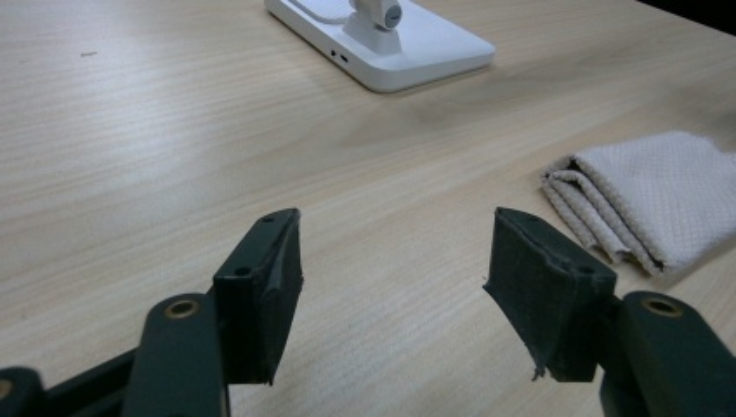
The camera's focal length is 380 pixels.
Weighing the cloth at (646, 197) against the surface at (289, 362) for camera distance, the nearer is the surface at (289, 362).
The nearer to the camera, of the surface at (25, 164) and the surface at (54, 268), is the surface at (54, 268).
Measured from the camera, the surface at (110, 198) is 15.7 centimeters away.
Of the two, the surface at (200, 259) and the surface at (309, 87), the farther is the surface at (309, 87).
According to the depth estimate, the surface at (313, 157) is 19.1 centimeters from the camera.
